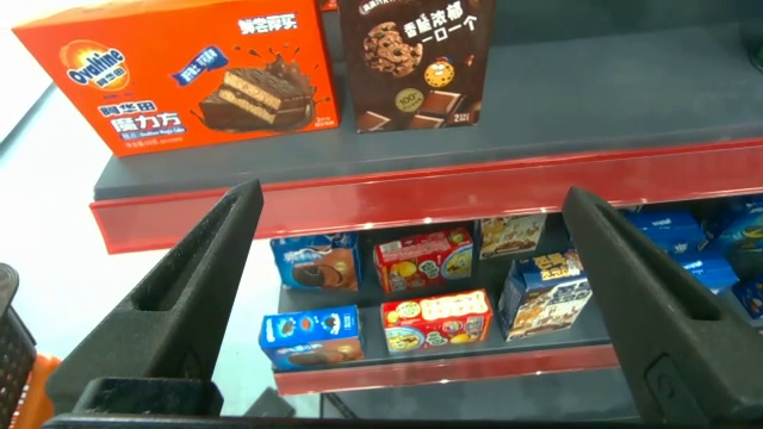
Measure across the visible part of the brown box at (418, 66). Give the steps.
Actual size ≈ 5.9 cm
Opposite edges: (347, 66), (485, 66)
Size in pixels = 485 - 347 = 138 px
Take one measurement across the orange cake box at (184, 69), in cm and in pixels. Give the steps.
Actual size ≈ 11.5 cm
Opposite edges: (59, 87), (325, 51)
Size in pixels = sqrt((325 - 59)^2 + (87 - 51)^2) = 268 px
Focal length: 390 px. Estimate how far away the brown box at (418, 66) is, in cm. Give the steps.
Depth = focal length * actual size / size in pixels = 390 * 5.9 / 138 = 16.7 cm
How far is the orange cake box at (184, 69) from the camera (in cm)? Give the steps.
Depth = focal length * actual size / size in pixels = 390 * 11.5 / 268 = 16.7 cm
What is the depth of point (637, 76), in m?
0.213
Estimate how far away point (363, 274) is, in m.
0.463
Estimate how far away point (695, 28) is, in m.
0.242
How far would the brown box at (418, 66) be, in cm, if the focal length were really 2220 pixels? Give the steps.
Depth = focal length * actual size / size in pixels = 2220 * 5.9 / 138 = 94.9 cm
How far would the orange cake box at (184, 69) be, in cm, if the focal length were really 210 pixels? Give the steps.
Depth = focal length * actual size / size in pixels = 210 * 11.5 / 268 = 9.0 cm
